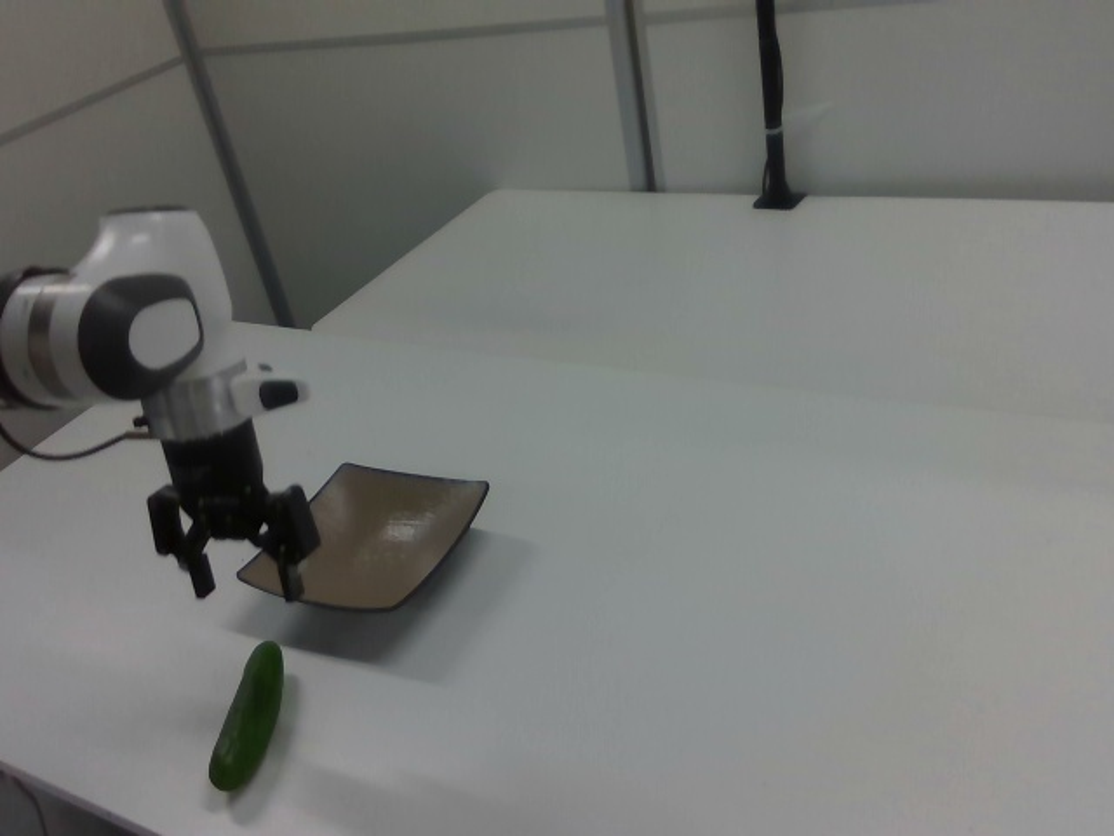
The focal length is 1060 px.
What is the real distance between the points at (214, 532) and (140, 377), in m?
0.21
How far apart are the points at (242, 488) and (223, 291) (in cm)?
16.7
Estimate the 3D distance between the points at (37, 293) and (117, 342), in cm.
7.6
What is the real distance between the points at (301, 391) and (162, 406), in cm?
11.2
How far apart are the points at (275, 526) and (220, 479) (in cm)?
7.4
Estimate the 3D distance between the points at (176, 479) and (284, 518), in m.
0.09
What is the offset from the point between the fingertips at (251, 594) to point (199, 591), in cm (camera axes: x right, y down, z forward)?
-4.8, -0.3, 0.1
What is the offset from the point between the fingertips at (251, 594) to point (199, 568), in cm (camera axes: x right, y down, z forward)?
-4.7, -2.4, 0.0
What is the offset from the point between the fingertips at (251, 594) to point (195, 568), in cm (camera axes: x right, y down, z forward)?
-4.9, -2.4, -0.5
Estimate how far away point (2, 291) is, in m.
0.77
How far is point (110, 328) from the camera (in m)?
0.73
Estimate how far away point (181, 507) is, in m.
0.92
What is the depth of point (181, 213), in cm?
81.8
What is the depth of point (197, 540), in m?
0.92
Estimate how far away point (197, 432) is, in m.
0.85
